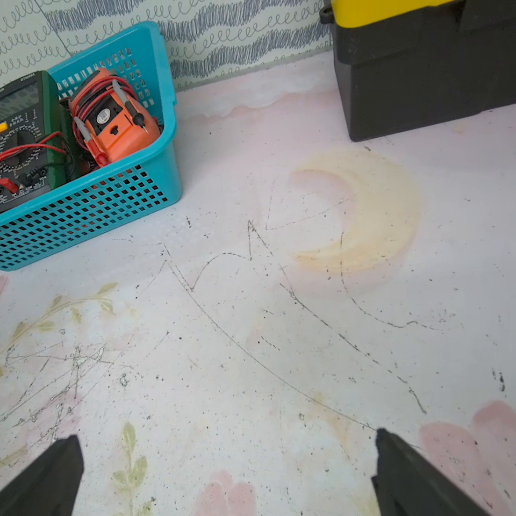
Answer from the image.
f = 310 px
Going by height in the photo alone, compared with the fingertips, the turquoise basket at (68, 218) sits higher.
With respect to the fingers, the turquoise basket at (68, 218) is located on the left.
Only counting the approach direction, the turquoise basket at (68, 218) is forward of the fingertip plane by 0.299 m.
